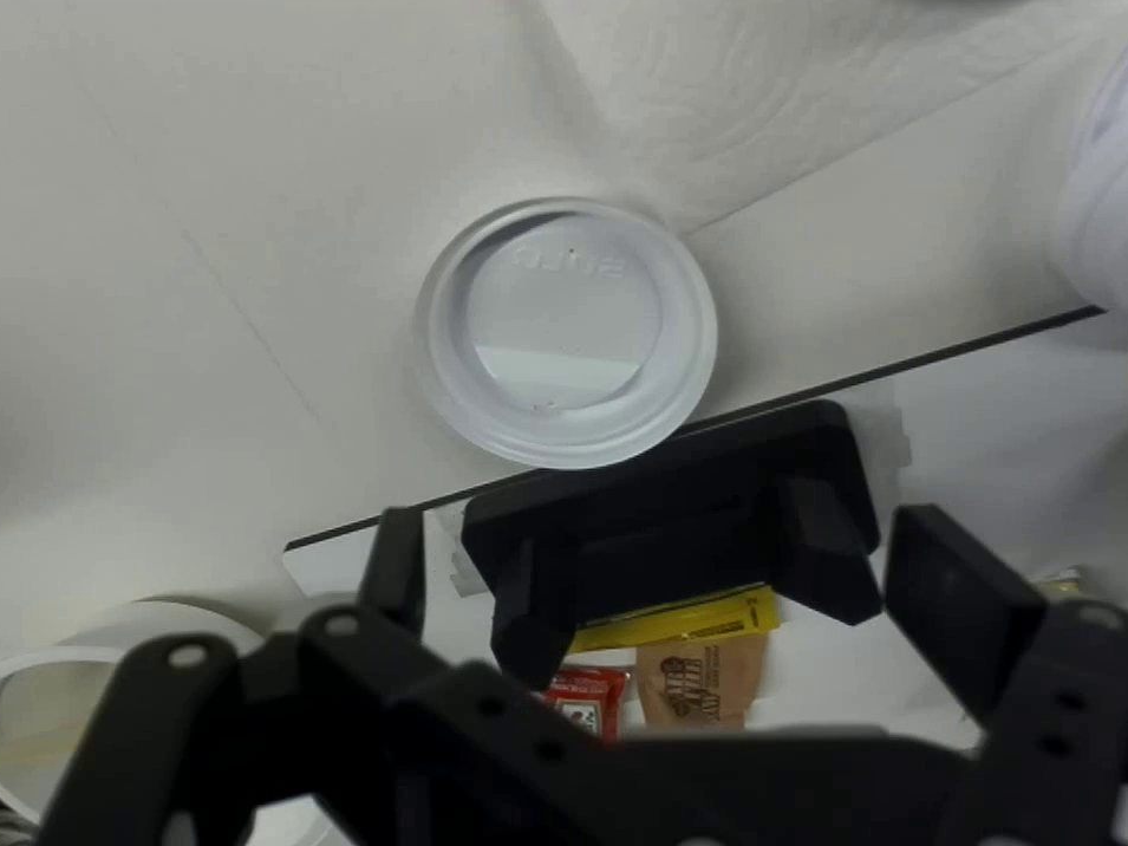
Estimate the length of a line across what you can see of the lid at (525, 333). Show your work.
Physical size: about 9.1 cm
Endpoints: (417, 333), (717, 333)
Size in the image = 717 - 417 = 300 px
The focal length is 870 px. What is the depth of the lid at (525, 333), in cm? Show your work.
Distance = focal length * physical size / size in the image = 870 * 9.1 / 300 = 26.4 cm
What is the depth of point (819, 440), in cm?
26.9
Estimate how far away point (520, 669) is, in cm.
28.2
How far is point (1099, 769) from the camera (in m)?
0.082
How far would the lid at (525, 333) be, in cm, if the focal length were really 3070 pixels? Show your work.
Distance = focal length * physical size / size in the image = 3070 * 9.1 / 300 = 93.1 cm
